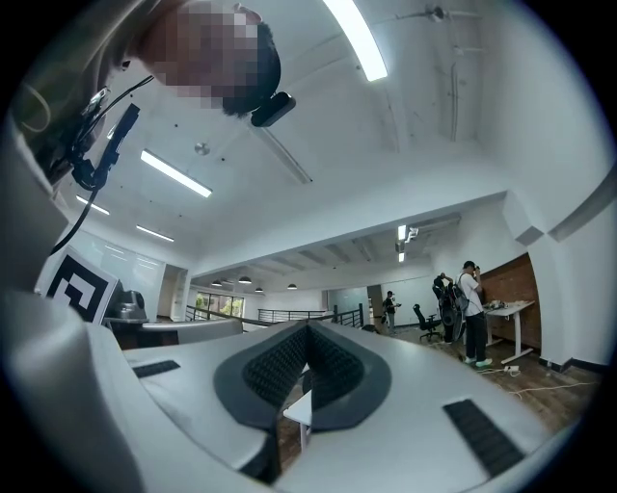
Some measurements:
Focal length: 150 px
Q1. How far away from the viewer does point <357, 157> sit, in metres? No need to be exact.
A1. Approximately 1.95 metres.

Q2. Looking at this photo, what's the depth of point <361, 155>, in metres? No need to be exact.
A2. Approximately 1.91 metres.

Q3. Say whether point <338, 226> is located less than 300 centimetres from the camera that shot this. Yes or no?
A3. Yes.

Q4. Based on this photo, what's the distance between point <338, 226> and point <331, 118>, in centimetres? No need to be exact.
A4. Approximately 139 centimetres.

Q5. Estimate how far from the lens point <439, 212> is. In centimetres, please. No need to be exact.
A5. Approximately 123 centimetres.

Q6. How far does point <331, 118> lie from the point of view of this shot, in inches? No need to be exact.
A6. Approximately 57 inches.

